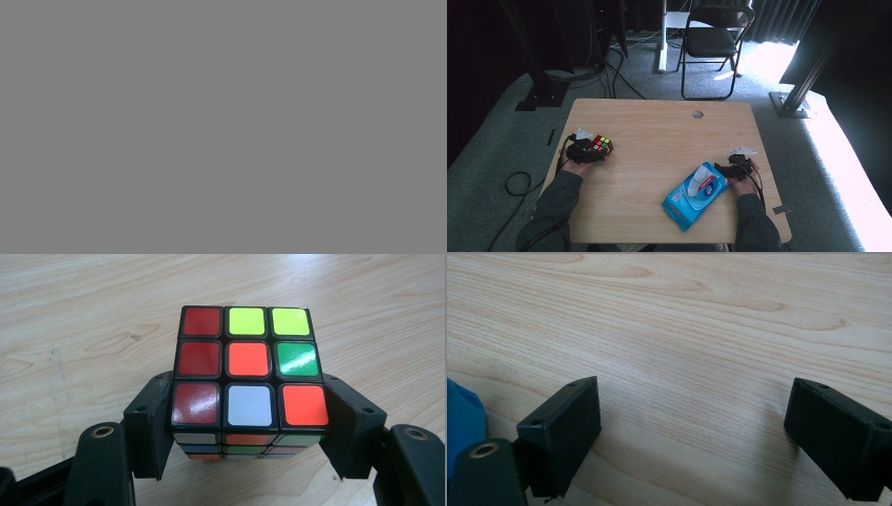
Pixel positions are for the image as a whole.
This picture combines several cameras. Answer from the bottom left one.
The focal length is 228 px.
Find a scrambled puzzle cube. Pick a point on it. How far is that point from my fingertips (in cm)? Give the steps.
Where the fingertips would meet: at (242, 393), depth ≈ 11.2 cm
Scrambled puzzle cube: at (247, 375), depth ≈ 8.8 cm
Ahead = object depth − fingertip depth = 8.8 − 11.2 = -2.4 cm
Right of the fingertips ≈ -0.1 cm
Down from the fingertips ≈ -0.8 cm
Total distance = √(ahead² + right² + down²) = √((-2.4)² + (-0.1)² + (-0.8)²) = 2.5 cm
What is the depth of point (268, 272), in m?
0.234
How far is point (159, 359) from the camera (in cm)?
17.8
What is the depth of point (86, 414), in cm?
15.4
